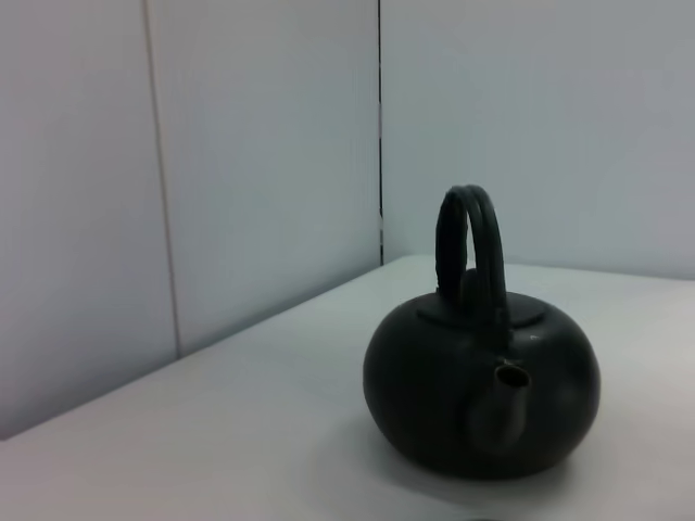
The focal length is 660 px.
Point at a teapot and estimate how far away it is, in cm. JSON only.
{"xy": [484, 393], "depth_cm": 31.5}
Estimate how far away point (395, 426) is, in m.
0.356
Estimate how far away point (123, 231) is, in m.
0.518
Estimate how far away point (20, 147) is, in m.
0.440
